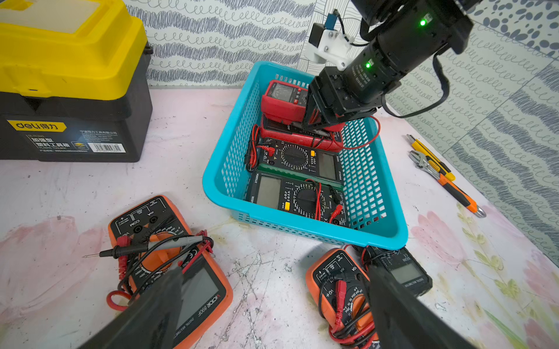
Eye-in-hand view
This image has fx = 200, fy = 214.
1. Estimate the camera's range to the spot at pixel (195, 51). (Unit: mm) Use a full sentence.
The distance between the lens and the spot at pixel (195, 51) is 465 mm.
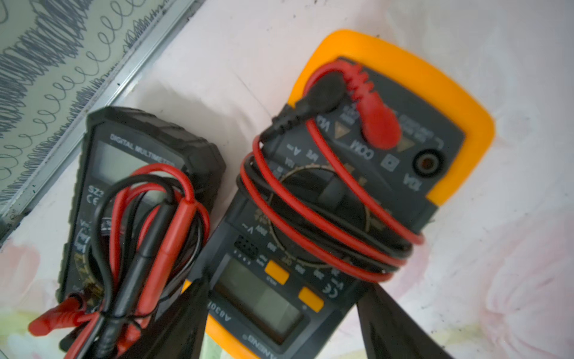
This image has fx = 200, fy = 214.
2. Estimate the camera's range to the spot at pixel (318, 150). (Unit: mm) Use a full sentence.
The distance between the lens and the spot at pixel (318, 150) is 69 mm.
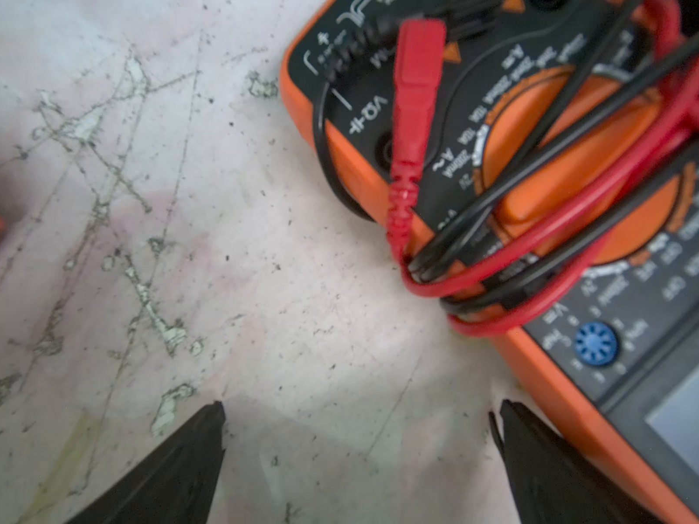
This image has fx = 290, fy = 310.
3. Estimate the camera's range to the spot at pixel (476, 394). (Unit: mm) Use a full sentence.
The distance between the lens and the spot at pixel (476, 394) is 105 mm.
